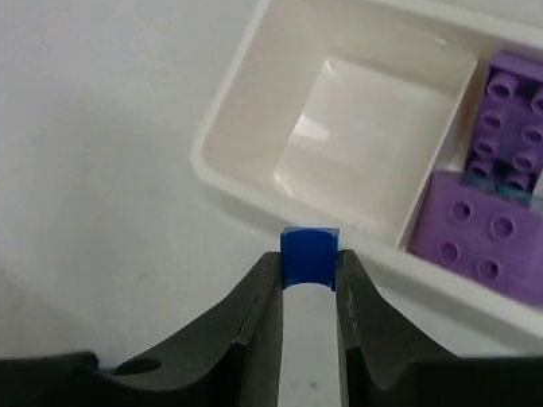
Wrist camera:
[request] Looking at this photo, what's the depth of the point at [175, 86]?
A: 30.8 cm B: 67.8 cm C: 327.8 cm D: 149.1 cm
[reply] A
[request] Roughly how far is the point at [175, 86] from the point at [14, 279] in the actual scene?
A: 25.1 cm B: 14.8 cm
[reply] B
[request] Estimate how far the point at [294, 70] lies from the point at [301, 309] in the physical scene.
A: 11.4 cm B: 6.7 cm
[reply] A
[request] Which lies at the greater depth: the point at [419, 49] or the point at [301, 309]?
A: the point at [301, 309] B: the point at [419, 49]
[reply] A
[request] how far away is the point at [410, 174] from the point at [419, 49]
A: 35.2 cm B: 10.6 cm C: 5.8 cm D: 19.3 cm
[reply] C
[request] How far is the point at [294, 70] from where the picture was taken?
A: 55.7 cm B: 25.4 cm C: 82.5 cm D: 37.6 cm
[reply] B
